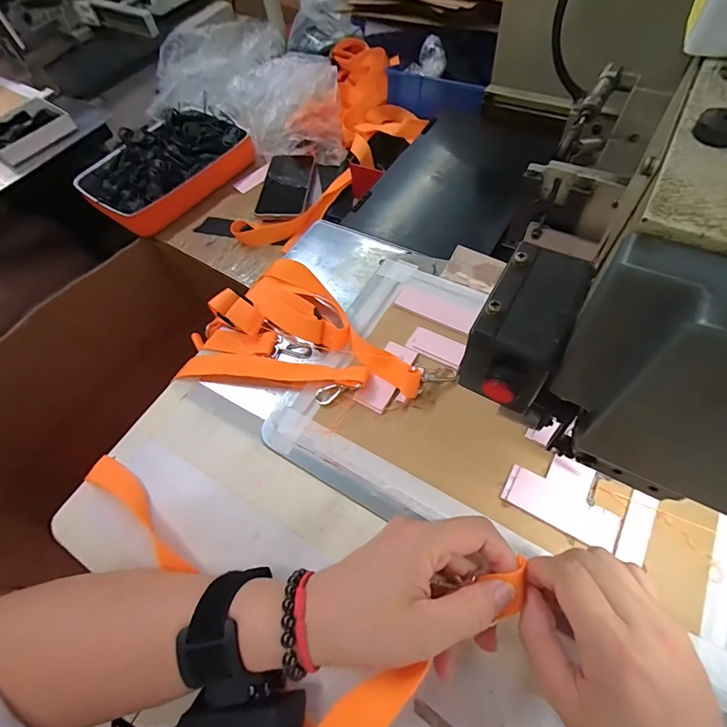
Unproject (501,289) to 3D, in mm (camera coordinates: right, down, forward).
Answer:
(65, -35, 191)

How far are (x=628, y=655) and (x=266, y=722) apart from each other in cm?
19.1

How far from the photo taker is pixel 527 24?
1.610ft

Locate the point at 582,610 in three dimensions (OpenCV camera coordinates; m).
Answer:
(0.112, 0.125, 0.205)

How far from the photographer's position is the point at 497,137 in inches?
20.63

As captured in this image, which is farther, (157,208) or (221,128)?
(221,128)

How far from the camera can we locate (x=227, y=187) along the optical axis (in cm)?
70.5

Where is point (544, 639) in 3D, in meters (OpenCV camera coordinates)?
(0.102, 0.156, 0.227)

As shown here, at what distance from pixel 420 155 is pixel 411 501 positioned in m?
0.459

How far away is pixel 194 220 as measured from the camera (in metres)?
0.655

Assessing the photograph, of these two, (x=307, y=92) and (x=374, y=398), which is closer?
(x=374, y=398)

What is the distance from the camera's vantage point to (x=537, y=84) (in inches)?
21.02

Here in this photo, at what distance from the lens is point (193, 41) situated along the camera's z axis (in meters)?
0.816

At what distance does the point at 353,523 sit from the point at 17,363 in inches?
22.05

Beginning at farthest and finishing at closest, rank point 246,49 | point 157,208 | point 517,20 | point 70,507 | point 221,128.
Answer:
point 246,49 > point 221,128 > point 157,208 > point 517,20 > point 70,507

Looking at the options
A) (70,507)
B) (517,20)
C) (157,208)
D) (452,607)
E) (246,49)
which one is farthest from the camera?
(246,49)

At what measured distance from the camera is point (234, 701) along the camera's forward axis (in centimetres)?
22.9

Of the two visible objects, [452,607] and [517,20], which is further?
[517,20]

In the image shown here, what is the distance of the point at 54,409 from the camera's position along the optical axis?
26.02 inches

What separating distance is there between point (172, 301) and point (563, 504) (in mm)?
713

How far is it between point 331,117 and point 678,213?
0.674 m

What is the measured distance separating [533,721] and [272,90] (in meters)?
0.838

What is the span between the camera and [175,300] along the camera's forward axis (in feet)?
2.480
